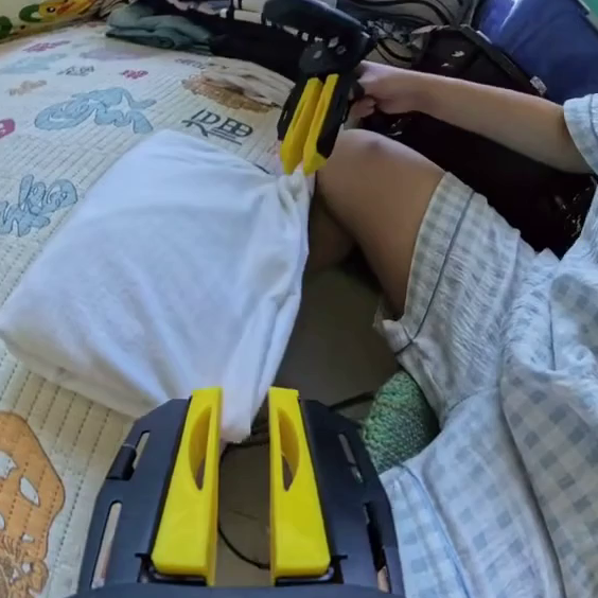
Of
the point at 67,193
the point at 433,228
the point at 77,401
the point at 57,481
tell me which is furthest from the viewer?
the point at 433,228

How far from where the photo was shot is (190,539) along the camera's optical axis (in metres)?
0.049

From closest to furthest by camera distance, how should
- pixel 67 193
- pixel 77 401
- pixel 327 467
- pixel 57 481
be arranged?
pixel 327 467 → pixel 57 481 → pixel 77 401 → pixel 67 193

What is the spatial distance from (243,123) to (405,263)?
1.133ft

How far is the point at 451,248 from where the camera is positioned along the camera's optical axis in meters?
0.358

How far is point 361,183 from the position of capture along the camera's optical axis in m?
0.473

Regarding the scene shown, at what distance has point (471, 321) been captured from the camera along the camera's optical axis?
1.018 feet

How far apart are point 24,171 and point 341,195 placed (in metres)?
0.459

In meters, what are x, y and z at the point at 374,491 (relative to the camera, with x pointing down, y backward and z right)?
(0.052, -0.071, 0.024)

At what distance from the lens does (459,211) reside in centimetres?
37.6

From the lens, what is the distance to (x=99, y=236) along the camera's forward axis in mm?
191

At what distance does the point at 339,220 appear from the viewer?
1.729ft

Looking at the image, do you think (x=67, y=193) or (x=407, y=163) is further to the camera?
(x=407, y=163)

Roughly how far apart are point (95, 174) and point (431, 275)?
0.417 metres

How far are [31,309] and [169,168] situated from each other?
7.26 inches

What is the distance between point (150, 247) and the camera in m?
0.208

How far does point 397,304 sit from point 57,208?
0.450 m

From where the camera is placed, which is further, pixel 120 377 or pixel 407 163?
pixel 407 163

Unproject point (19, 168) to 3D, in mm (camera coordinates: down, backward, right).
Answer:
(-194, -253, -322)

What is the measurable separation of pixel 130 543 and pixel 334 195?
53.5 cm

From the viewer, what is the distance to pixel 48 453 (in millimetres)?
144

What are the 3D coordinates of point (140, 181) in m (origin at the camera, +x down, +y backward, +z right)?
(-0.114, -0.240, -0.134)

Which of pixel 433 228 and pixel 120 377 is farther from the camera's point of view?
pixel 433 228
